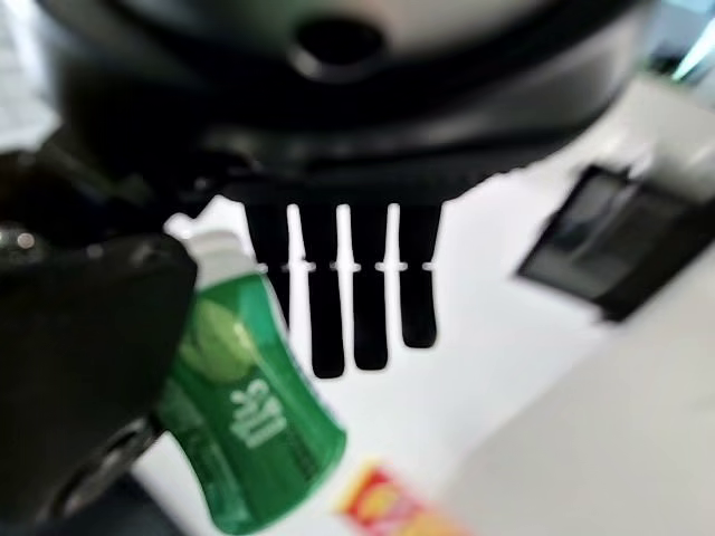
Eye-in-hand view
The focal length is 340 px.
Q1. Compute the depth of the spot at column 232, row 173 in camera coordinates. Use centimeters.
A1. 6.6

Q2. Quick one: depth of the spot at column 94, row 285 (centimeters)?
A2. 6.0

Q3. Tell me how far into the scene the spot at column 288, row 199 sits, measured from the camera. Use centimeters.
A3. 7.9

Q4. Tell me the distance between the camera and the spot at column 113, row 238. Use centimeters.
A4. 6.5

